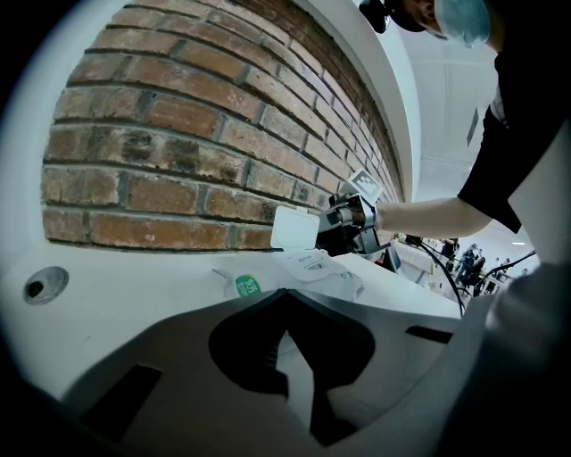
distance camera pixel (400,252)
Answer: 141.5 cm
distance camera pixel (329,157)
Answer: 35.0 cm
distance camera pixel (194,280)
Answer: 15.1 cm
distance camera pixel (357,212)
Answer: 22.4 cm
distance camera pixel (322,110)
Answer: 28.1 cm
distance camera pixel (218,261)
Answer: 21.2 cm
